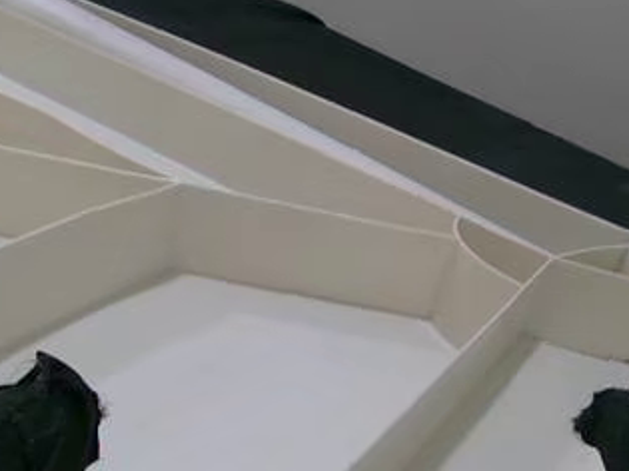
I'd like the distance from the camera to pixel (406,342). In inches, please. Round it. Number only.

12

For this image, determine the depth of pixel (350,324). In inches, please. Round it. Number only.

12

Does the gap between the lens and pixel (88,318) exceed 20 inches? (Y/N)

N

